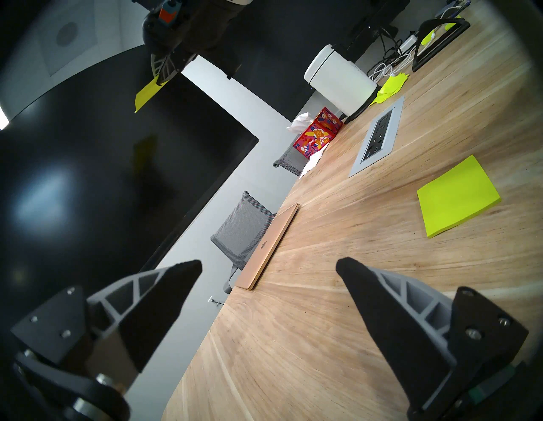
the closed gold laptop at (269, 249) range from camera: 594 millimeters
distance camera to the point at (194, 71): 2262 millimeters
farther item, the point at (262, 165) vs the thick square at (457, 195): the point at (262, 165)
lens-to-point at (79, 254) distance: 228 millimeters
